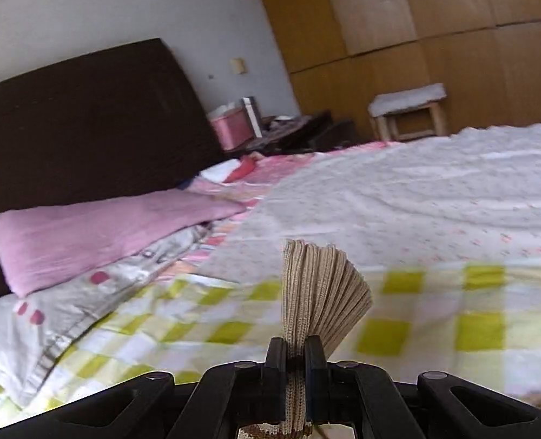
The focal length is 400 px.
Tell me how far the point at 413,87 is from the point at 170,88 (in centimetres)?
132.7

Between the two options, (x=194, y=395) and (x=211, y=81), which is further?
(x=211, y=81)

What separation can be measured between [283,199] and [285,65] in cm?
162.0

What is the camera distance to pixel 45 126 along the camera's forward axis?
1060mm

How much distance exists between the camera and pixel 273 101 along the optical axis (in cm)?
231.3

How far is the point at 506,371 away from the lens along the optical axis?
317 mm

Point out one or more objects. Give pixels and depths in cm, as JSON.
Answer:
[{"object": "dark headboard", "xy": [26, 134], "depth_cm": 100.6}, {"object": "stool", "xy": [409, 107], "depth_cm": 181.2}]

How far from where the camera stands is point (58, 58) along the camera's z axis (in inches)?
47.12

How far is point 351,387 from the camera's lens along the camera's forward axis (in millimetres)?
93

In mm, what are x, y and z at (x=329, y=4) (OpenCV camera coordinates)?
(316, -1243, 2077)

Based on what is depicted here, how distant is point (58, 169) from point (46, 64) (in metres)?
0.42

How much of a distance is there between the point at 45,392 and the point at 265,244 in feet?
1.72

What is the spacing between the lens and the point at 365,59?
2134 mm

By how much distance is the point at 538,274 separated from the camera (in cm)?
42.7

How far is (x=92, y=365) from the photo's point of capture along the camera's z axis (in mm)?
592

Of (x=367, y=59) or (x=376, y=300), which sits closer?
(x=376, y=300)

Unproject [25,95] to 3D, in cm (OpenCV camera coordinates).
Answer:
(-74.3, -38.4, 102.4)

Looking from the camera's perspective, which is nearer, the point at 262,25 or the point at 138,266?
the point at 138,266
